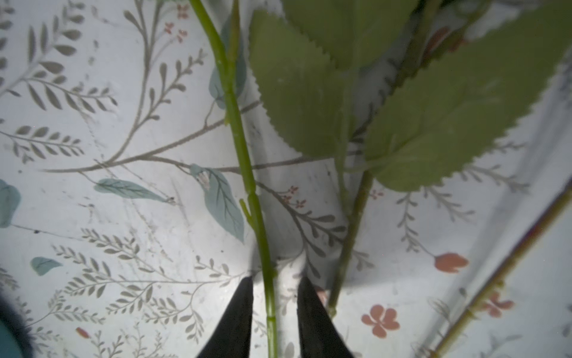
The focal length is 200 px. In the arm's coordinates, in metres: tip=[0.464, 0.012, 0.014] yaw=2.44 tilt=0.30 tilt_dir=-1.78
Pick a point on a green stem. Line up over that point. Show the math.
Green stem: at (227, 81)
Going straight down, the gripper lands at: (278, 287)
Gap right in the image ≈ -0.020 m
Gap up in the image ≈ 0.086 m
Image right, in the arm's axes = (cos(yaw), sin(yaw)) = (cos(2.44), sin(2.44)) = (-0.764, 0.645)
Image up, in the arm's axes = (-sin(yaw), cos(yaw)) = (-0.645, -0.764)
Move = gap right × image right + gap up × image up = -0.020 × (-0.764, 0.645) + 0.086 × (-0.645, -0.764) = (-0.040, -0.079) m
Goal = tip + move = (0.464, 0.012) + (-0.040, -0.079) = (0.424, -0.067) m
Distance to move = √((-0.040)² + (-0.079)²) = 0.089 m
Lined up before the move (within 0.02 m)? 0.089 ≥ 0.02, so no
